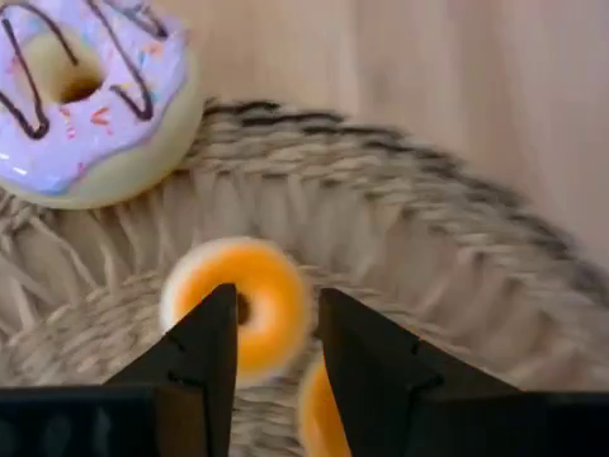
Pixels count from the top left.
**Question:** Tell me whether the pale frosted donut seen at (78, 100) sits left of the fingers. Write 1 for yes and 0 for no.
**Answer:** 1

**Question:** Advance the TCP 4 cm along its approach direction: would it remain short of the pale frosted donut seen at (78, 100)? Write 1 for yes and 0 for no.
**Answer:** 1

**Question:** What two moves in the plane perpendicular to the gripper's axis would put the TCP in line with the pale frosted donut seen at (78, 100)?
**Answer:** left by 68 mm / up by 50 mm

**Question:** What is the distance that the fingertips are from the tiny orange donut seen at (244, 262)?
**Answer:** 31 mm

